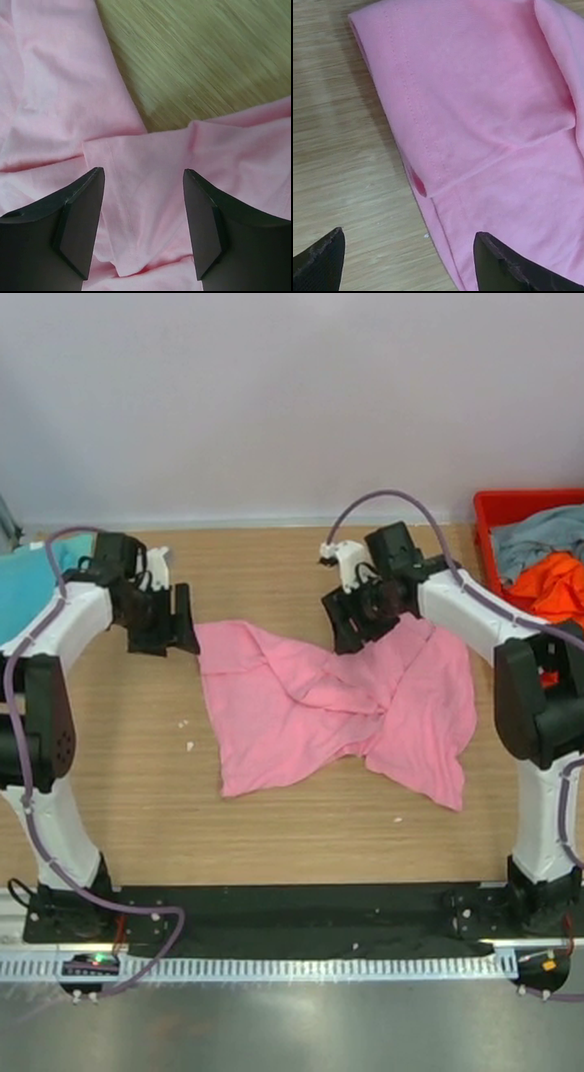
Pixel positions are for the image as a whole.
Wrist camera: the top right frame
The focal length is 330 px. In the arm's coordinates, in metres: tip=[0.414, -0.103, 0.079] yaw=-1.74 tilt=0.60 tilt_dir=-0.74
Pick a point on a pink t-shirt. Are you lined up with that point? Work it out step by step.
Pink t-shirt: pixel (527, 135)
Where the gripper would land, going straight down: (376, 188)
Gap right in the image ≈ 0.100 m
Gap up in the image ≈ 0.029 m
Image right, in the arm's axes = (cos(yaw), sin(yaw)) = (cos(-1.74), sin(-1.74)) = (-0.168, -0.986)
Image up, in the arm's axes = (-sin(yaw), cos(yaw)) = (0.986, -0.168)
Move = gap right × image right + gap up × image up = 0.100 × (-0.168, -0.986) + 0.029 × (0.986, -0.168) = (0.012, -0.103) m
Goal = tip + move = (0.414, -0.103) + (0.012, -0.103) = (0.426, -0.206) m
Distance to move = √(0.012² + (-0.103)²) = 0.104 m
Lined up (within 0.02 m)? 0.104 ≥ 0.02, so no
